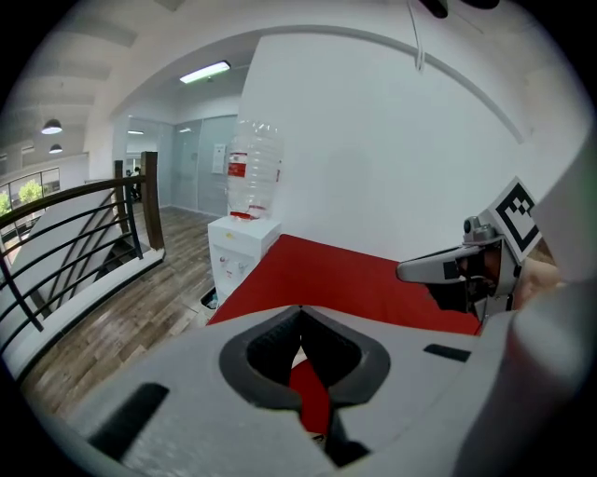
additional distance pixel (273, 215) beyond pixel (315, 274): 27 cm
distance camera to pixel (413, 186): 64 cm
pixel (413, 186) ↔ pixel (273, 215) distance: 83 cm
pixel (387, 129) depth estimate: 57 cm
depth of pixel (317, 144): 66 cm
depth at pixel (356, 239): 80 cm
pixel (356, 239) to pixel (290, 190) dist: 48 cm
